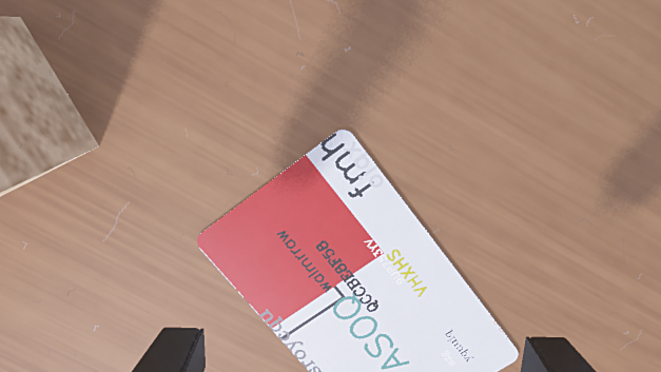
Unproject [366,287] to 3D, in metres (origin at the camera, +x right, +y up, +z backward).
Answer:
(0.010, -0.029, -0.150)

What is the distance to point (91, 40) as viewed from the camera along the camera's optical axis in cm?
13.4

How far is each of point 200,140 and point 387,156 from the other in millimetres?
50

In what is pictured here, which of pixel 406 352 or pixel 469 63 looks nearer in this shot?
pixel 469 63

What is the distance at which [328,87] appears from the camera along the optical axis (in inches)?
5.31

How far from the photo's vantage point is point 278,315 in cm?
15.3

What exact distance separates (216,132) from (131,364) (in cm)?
7.9

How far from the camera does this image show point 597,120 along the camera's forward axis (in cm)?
13.4

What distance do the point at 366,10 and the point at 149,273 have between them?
3.74 inches

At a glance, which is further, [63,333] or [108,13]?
[63,333]

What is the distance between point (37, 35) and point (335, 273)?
0.329 ft

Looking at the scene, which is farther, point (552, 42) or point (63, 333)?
point (63, 333)

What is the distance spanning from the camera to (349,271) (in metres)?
0.15

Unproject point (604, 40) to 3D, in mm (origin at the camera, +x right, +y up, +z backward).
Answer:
(67, 36, -129)

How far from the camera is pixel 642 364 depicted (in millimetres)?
154

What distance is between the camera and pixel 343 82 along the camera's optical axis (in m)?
0.13

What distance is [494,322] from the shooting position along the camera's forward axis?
0.496 ft
